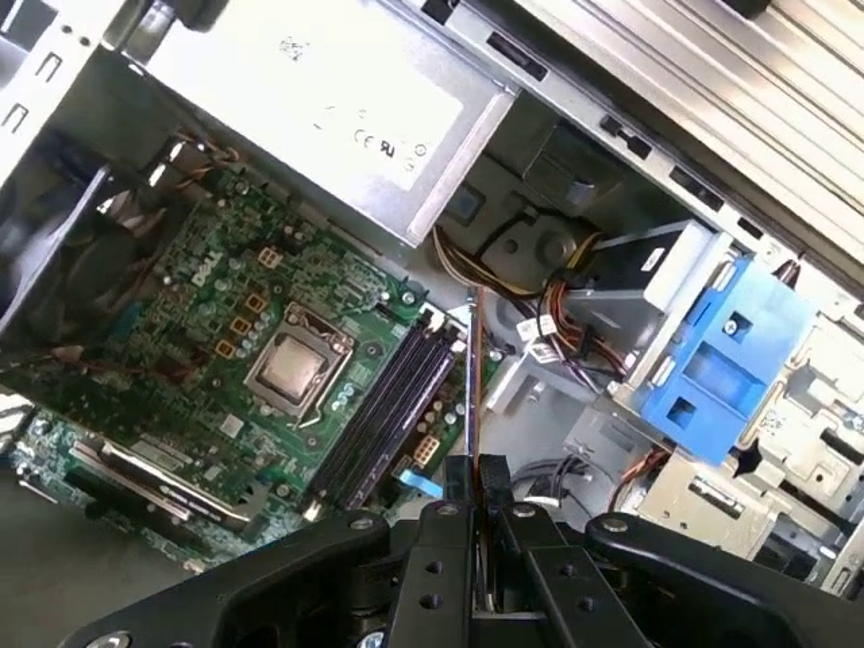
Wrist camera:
Question: Does the CPU socket measure narrower than 0.1 metres?
Answer: Yes.

Question: Is it left or right that the motherboard at (x=272, y=384) needs to move in order to be horizontally centred in the image?
Answer: Right.

